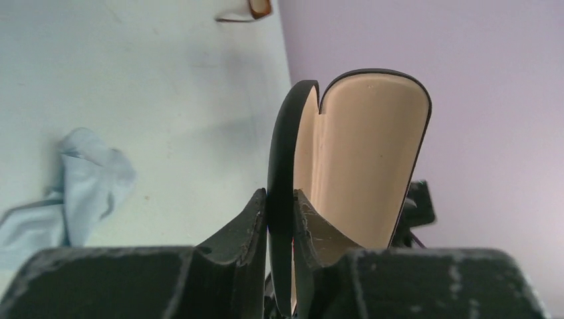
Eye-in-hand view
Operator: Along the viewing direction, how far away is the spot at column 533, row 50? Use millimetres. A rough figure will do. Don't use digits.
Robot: Six hundred three millimetres
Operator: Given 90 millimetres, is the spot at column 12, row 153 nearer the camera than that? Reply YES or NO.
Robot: NO
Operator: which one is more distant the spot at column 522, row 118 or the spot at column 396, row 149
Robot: The spot at column 522, row 118
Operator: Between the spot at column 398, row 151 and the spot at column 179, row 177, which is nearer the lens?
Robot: The spot at column 398, row 151
